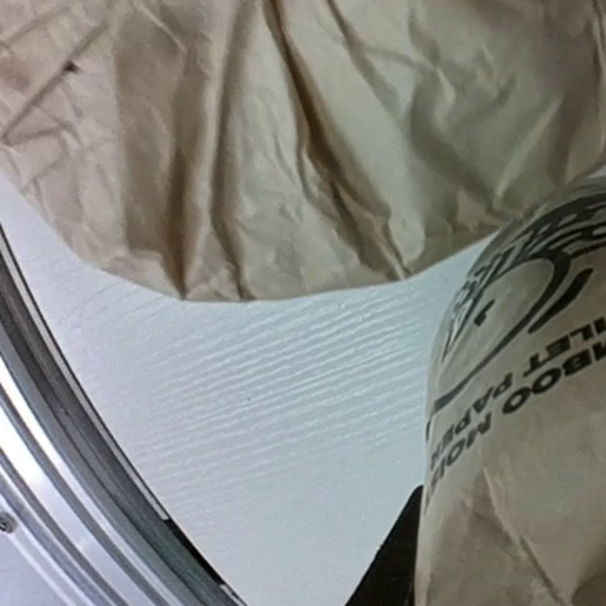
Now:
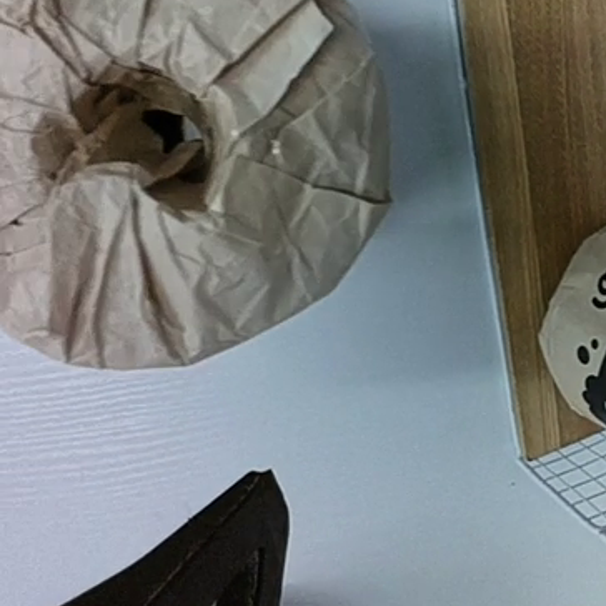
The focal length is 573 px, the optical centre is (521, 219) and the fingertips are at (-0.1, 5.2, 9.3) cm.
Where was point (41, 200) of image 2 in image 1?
[104, 16]
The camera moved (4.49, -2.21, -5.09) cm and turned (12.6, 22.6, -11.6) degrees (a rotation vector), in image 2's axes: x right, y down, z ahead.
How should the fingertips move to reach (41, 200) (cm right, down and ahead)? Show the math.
In image 1: (104, 16)
Lens distortion: too large to triangulate
Depth by eye ≈ 9.0 cm
Right of the camera ≈ -10.0 cm
Down from the camera ≈ -0.4 cm
From the fingertips = (right, down, depth) - fingertips = (-10.0, -0.4, 9.0) - (-0.1, 5.2, 9.3) = (-9.9, -5.6, -0.3) cm
Between the fingers? no
